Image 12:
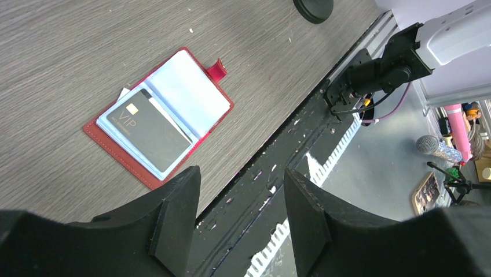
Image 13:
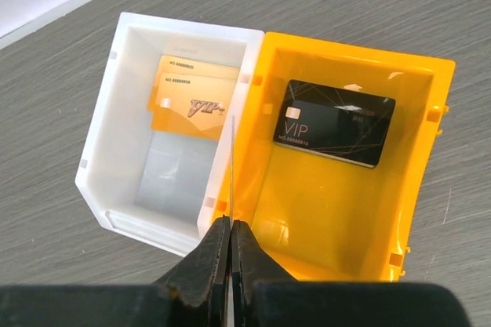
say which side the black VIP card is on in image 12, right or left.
left
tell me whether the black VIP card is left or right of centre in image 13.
right
